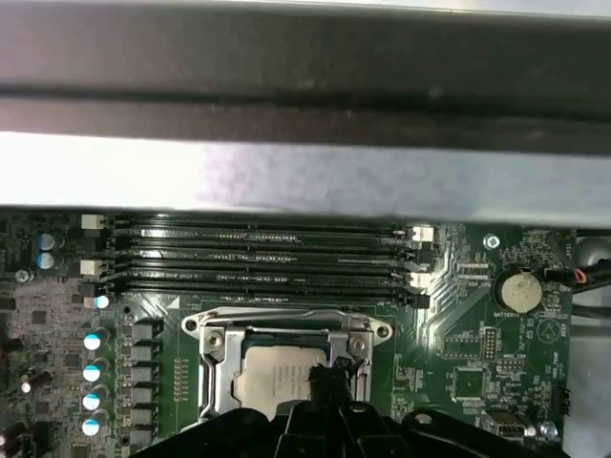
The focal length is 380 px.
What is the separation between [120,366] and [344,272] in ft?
0.40

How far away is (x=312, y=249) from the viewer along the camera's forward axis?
0.609 ft

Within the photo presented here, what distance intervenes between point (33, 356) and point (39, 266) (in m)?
0.05

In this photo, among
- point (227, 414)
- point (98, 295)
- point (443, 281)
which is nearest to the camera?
point (227, 414)

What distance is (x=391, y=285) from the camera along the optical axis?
18.6cm

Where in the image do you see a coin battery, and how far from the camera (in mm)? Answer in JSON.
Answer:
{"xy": [517, 289], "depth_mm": 185}

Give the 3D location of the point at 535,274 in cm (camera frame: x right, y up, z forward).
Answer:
(11.3, -2.0, 18.4)

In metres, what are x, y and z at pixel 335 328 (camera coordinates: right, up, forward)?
(0.015, -0.046, 0.185)

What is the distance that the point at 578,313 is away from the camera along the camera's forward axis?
20.5cm

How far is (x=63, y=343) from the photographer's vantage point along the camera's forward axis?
187mm

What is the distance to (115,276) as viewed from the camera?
17.9 centimetres

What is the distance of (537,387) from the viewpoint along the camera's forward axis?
0.634 ft

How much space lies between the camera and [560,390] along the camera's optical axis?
7.45 inches

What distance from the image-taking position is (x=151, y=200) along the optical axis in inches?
1.40

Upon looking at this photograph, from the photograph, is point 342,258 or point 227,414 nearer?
point 227,414

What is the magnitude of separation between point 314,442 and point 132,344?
13.4cm

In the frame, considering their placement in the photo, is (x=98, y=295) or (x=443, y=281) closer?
(x=98, y=295)

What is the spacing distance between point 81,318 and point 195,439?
128 millimetres
